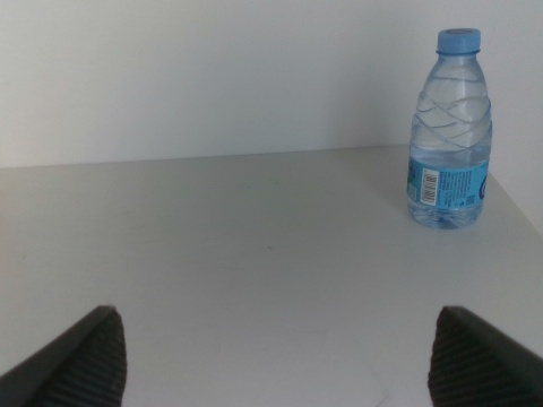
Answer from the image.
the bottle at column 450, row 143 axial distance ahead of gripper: 30.3 cm.
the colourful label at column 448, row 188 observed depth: 41.9 cm.
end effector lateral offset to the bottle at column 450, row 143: 15.1 cm right.
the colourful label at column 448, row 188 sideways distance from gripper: 15.3 cm right.
